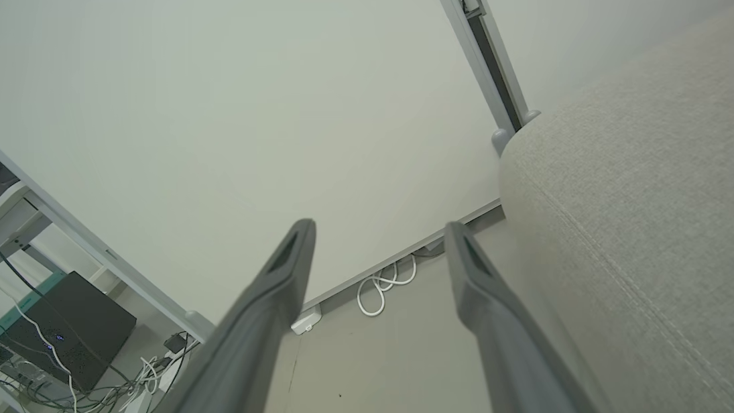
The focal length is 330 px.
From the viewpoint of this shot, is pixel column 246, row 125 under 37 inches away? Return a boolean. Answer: true
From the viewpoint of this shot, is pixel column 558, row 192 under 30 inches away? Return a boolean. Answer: true
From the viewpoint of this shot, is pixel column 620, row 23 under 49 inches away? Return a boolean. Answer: true
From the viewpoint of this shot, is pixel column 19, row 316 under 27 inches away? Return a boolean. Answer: false
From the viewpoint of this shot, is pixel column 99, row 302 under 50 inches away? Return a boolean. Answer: false
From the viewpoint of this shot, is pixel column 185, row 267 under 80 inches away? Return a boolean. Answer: true
